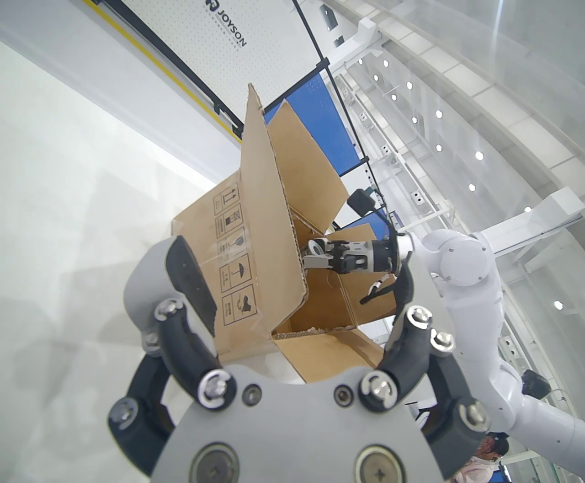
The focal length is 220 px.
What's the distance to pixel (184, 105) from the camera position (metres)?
1.749 m
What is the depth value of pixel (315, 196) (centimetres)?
47.5 cm
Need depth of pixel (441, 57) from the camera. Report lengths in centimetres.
475.1 cm
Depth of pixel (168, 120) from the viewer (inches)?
59.0 in
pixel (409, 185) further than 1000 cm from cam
no
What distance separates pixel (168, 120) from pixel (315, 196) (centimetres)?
159.7 cm
